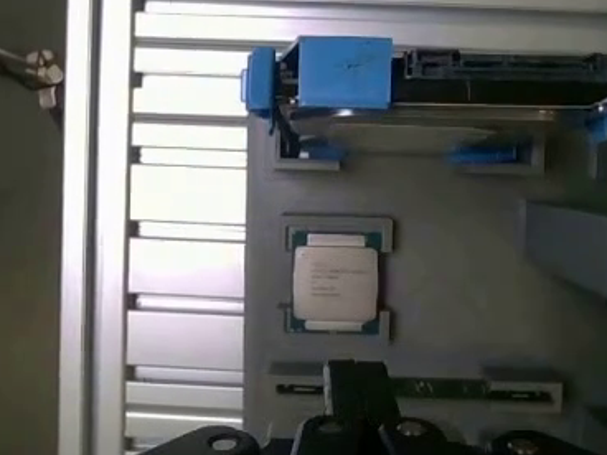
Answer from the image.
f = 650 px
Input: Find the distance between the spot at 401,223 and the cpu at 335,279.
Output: roughly 4.5 centimeters
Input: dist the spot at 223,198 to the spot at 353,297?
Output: Approximately 8.6 centimeters.
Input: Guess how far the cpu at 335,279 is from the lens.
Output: Somewhere near 32.7 centimeters.
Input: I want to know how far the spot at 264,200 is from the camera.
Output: 33.7 centimeters.
